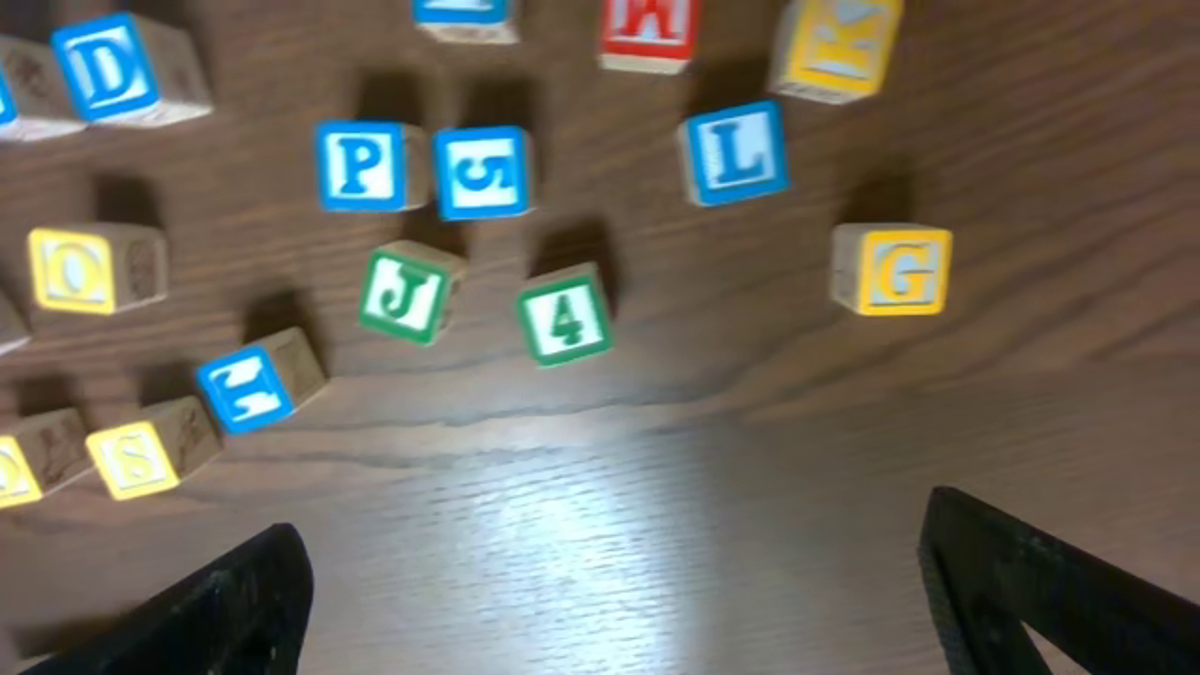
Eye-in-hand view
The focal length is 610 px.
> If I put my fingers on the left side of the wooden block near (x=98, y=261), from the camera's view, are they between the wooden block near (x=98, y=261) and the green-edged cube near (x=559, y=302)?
no
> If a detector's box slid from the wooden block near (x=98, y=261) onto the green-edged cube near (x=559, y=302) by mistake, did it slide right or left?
right
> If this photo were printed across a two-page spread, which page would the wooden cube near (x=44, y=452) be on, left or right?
left
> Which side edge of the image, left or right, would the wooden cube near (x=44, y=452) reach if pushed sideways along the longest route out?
right
